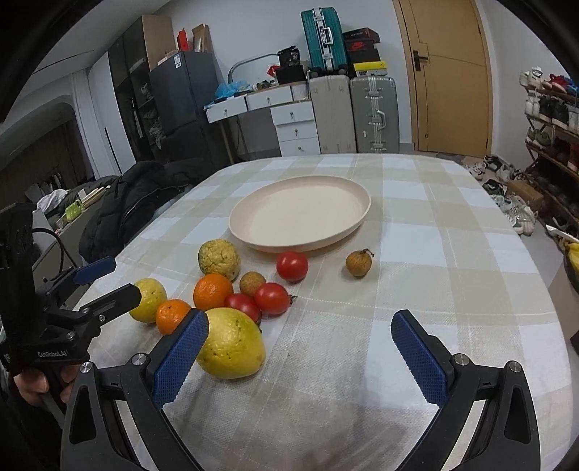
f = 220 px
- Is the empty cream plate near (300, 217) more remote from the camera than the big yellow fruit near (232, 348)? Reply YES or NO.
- YES
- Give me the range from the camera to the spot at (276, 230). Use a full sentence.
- The estimated depth of the spot at (276, 230) from the camera is 29.6 cm.
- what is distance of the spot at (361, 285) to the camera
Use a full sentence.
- In this image, the depth of the spot at (361, 285) is roughly 20.3 cm.
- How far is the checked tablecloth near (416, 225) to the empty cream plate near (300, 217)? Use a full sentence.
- The direct distance between the checked tablecloth near (416, 225) and the empty cream plate near (300, 217) works out to 15.9 cm.
